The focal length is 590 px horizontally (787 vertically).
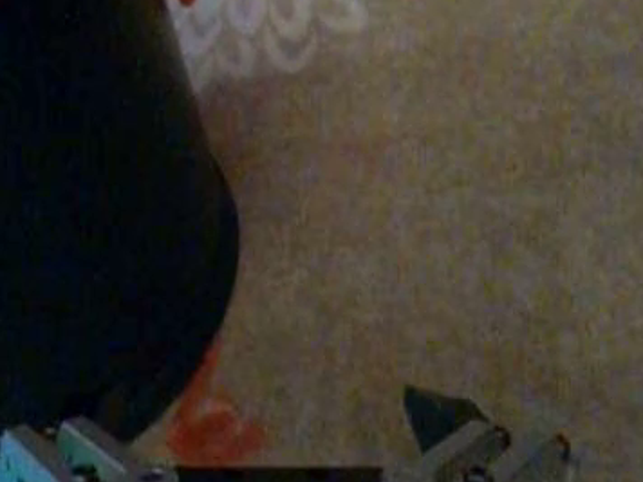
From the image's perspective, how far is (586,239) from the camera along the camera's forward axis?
35.2 centimetres

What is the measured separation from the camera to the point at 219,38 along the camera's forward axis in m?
0.520

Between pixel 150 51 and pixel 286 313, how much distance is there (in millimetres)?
144

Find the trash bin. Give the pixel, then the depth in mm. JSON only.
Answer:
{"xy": [62, 233], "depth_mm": 259}

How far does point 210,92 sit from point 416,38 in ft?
0.550

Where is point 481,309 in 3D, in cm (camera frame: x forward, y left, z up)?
(34.1, -8.5, -2.8)

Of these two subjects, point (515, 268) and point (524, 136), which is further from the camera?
point (524, 136)

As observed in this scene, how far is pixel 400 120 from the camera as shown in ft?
1.401

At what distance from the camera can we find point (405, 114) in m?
0.429

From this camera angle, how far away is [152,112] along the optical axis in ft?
0.944

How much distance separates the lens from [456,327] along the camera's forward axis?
0.337 m

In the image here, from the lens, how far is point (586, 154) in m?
0.382

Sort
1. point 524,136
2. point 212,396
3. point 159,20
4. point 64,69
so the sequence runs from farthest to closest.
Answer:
1. point 524,136
2. point 212,396
3. point 159,20
4. point 64,69

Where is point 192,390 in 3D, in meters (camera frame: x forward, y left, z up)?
(0.341, 0.076, -0.066)

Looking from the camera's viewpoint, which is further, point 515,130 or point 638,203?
point 515,130

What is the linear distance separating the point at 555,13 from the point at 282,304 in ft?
0.860

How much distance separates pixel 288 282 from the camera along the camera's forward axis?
37.1cm

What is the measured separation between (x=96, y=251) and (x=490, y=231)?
0.226 m
